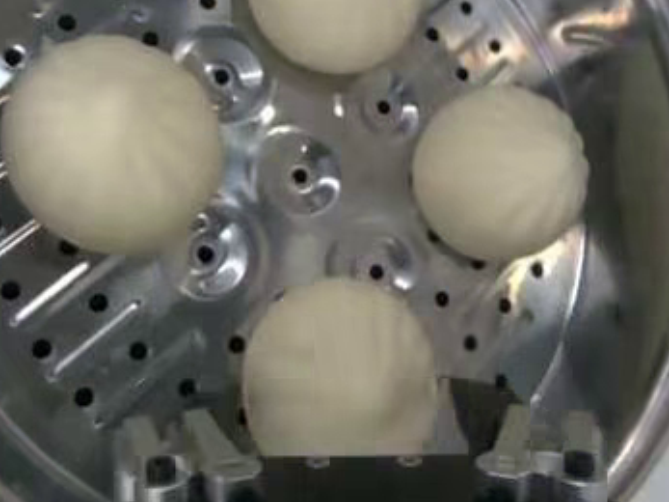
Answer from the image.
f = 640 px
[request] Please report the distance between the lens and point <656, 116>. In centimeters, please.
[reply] 26.0 centimeters
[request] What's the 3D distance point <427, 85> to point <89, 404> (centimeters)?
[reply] 19.1 centimeters
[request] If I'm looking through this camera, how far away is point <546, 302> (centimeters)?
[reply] 28.1 centimeters
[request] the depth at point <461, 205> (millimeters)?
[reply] 249 millimeters
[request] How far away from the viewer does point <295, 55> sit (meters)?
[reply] 0.253 meters
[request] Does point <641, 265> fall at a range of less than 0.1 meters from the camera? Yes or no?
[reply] No
